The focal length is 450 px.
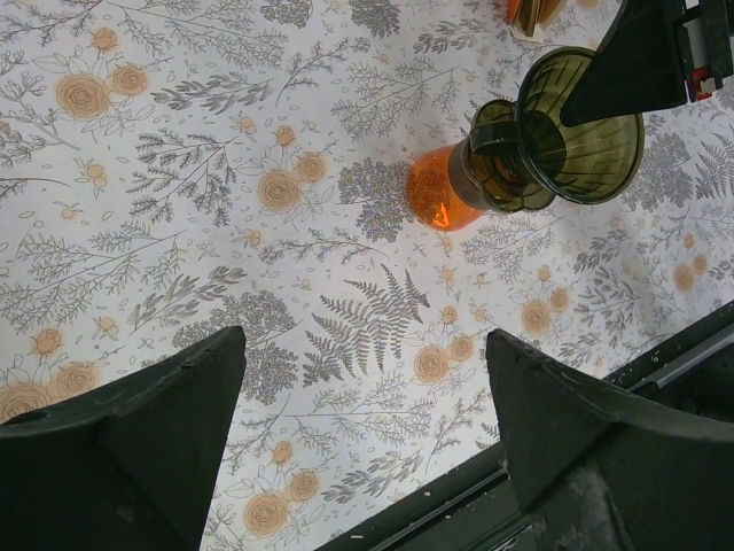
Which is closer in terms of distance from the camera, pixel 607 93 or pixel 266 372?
pixel 607 93

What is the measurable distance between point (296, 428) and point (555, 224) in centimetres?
38.4

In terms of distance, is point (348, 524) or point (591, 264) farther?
point (591, 264)

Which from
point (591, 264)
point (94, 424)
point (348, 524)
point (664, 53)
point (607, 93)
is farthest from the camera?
point (591, 264)

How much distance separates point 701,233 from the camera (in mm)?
634

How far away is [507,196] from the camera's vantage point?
352 mm

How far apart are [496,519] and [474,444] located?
0.088 m

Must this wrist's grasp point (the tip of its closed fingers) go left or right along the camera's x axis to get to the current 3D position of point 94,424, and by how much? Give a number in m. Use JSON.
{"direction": "left", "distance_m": 0.041}

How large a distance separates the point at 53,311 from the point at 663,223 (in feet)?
2.350

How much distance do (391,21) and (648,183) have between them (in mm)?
405

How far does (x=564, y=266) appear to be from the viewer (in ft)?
1.793

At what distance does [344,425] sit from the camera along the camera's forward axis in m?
0.441

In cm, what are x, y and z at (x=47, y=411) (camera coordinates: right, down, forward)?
(-5.7, 2.3, 7.8)

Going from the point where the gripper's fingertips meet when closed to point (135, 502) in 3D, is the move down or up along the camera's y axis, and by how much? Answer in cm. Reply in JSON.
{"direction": "down", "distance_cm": 2.1}

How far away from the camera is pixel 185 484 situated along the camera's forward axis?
0.101 meters

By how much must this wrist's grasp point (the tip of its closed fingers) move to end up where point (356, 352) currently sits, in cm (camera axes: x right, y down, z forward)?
(-1.1, 5.4, 30.1)

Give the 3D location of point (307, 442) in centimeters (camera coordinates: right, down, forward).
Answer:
(-5.8, 15.6, 42.8)

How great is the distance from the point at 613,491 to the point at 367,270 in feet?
1.287

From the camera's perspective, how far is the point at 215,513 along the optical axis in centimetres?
39.6

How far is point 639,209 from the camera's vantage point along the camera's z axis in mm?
596

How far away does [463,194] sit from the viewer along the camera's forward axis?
1.327 ft

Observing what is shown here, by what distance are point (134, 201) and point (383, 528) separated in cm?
39.4

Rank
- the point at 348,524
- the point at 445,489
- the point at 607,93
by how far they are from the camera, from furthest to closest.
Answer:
the point at 445,489 > the point at 348,524 > the point at 607,93

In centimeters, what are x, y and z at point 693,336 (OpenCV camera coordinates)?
(45.4, 8.0, 61.9)

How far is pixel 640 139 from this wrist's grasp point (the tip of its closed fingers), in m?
0.277

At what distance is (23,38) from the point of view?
1.211 feet

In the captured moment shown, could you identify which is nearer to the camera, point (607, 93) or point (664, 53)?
point (664, 53)
